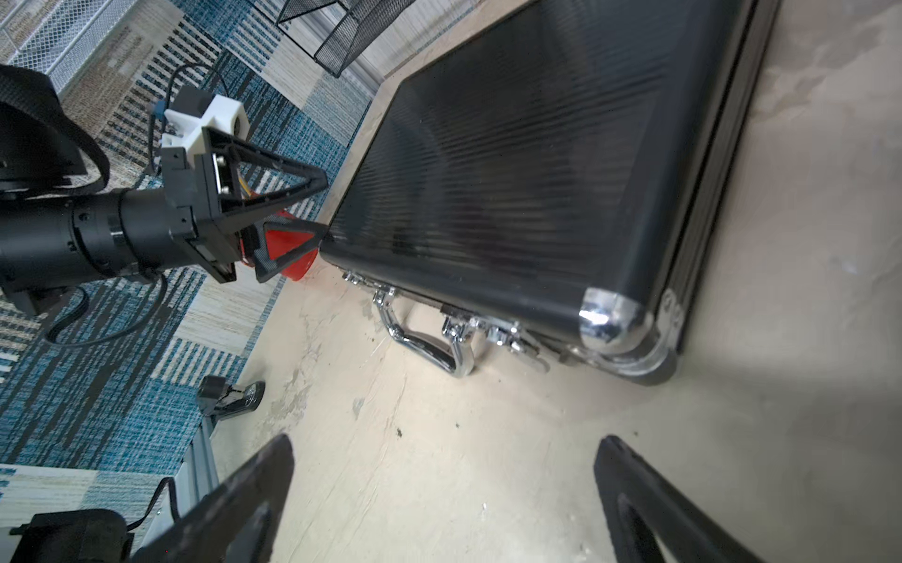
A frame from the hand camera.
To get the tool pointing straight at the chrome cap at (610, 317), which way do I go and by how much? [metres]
Right: 0.049 m, then up: 0.035 m
